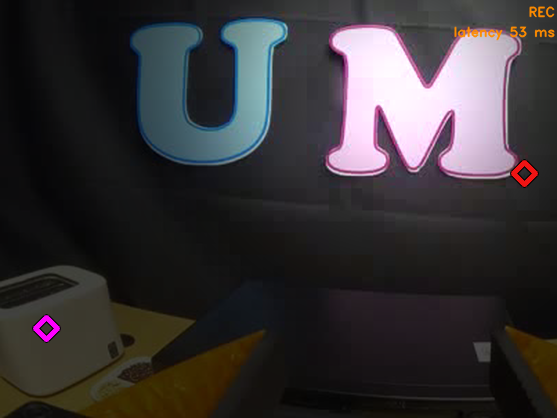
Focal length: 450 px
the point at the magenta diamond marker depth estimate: 0.526 m
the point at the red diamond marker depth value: 0.761 m
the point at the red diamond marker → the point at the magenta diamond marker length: 0.850 m
